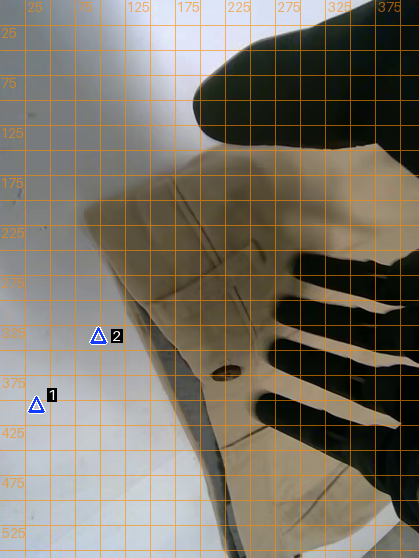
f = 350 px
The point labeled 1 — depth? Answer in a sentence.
The distance between the lens and the point labeled 1 is 183 mm.
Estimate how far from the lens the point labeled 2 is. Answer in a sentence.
In this image, the depth of the point labeled 2 is roughly 184 mm.
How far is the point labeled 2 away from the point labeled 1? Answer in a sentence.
The actual distance between the point labeled 2 and the point labeled 1 is close to 50 mm.
